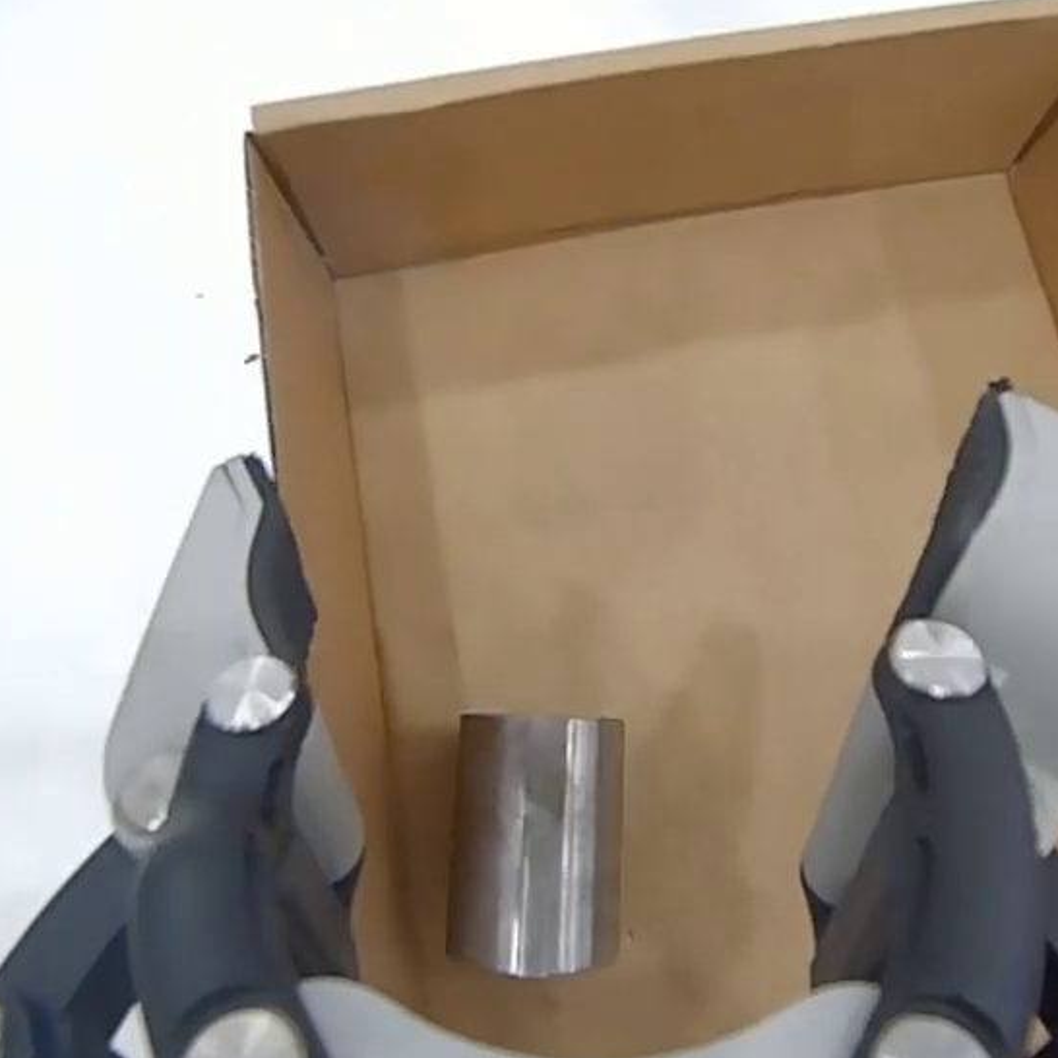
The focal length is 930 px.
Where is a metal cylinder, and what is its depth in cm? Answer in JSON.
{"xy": [537, 785], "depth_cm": 19.0}
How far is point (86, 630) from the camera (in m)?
0.23
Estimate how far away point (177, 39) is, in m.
0.28
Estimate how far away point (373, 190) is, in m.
0.22
